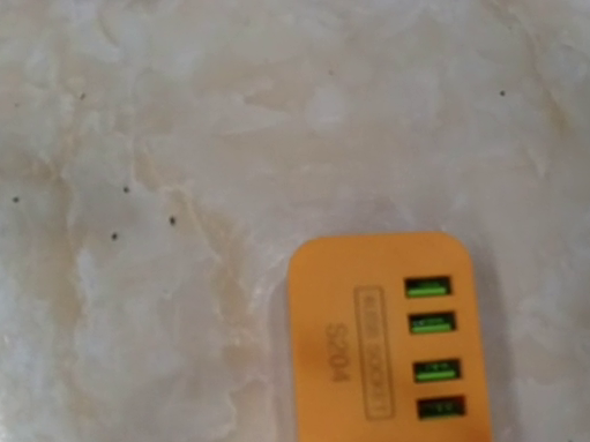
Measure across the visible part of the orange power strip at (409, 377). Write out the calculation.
True size ≈ 4.9 cm
Opposite edges: (294, 387), (484, 372)
Size in the image = √((484 - 294)² + (387 - 372)²) = 191 px
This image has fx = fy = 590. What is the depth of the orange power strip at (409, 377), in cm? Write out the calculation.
Depth = focal length · true size / size in the image = 590 · 4.9 / 191 = 15.1 cm
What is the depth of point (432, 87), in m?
0.20
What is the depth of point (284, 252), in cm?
18.0
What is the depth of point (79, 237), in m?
0.17
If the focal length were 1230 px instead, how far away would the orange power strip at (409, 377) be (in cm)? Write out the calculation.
Depth = focal length · true size / size in the image = 1230 · 4.9 / 191 = 31.6 cm
